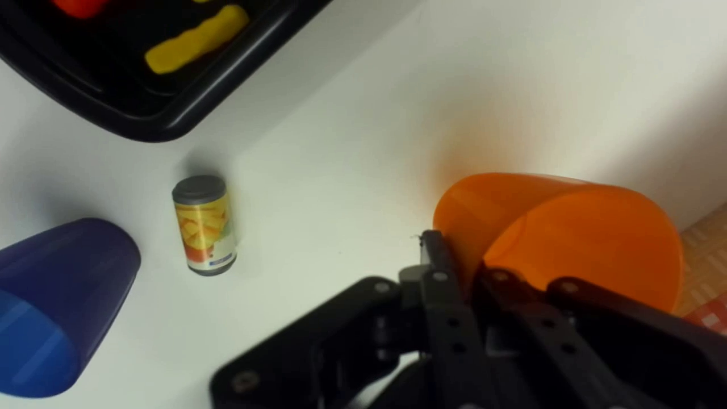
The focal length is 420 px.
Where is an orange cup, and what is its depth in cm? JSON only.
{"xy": [551, 228], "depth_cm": 19.4}
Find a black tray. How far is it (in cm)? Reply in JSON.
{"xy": [76, 55], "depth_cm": 19.3}
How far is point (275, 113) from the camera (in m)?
0.215
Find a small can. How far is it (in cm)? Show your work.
Location: (200, 197)
Opposite edges: (196, 176), (217, 274)
Span in the image = √((217 - 196)² + (274 - 176)²) = 100 px
Real span ≈ 5.6 cm
Depth = focal length × real span / span in the image = 420 × 5.6 / 100 = 23.5 cm
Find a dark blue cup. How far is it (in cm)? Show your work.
Location: (69, 268)
Opposite edges: (70, 222), (70, 387)
Span in the image = 387 - 222 = 165 px
Real span ≈ 8.8 cm
Depth = focal length × real span / span in the image = 420 × 8.8 / 165 = 22.4 cm
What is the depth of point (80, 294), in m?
0.207
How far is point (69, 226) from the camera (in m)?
0.239
